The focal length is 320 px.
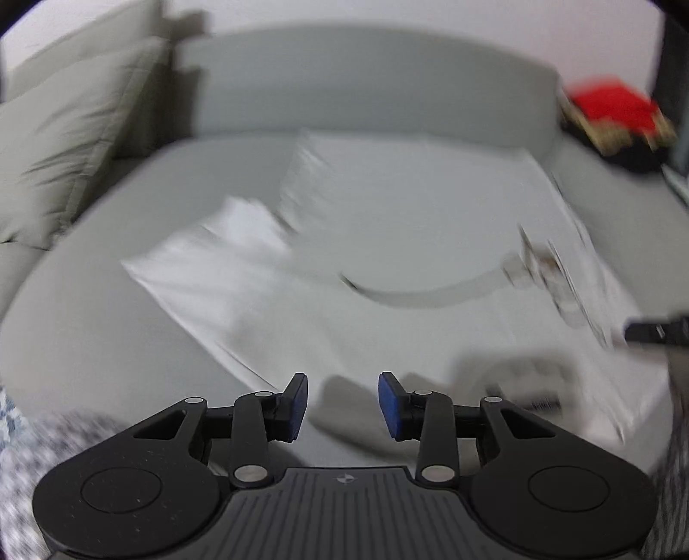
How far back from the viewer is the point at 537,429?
71 mm

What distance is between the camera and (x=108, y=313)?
0.802 feet

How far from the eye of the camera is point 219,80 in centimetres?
54.1

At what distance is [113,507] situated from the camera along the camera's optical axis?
0.039 m

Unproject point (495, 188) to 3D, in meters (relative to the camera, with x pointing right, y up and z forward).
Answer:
(0.234, 0.165, 0.414)

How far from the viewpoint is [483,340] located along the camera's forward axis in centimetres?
22.0

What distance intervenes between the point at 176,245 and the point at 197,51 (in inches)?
22.42

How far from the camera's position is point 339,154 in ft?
1.549

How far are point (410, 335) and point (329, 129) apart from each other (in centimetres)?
50.6

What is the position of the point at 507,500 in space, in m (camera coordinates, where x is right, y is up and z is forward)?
(0.033, -0.039, 0.046)

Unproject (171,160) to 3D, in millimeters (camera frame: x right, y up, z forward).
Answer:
(-318, 262, 501)

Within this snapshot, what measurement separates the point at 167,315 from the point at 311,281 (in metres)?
0.128

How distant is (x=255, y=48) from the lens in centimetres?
50.1

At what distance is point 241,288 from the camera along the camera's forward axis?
10.36 inches

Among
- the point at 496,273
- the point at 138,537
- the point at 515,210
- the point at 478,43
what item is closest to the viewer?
the point at 138,537

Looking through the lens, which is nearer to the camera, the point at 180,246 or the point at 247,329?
the point at 247,329

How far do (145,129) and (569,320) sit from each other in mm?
837

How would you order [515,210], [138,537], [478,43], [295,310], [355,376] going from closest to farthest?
[138,537]
[355,376]
[295,310]
[515,210]
[478,43]

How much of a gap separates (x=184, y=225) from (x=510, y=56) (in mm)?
678

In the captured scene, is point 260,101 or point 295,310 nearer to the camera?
point 295,310

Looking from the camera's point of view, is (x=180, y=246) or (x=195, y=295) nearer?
(x=195, y=295)

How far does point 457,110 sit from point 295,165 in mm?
349

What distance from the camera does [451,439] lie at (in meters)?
0.071
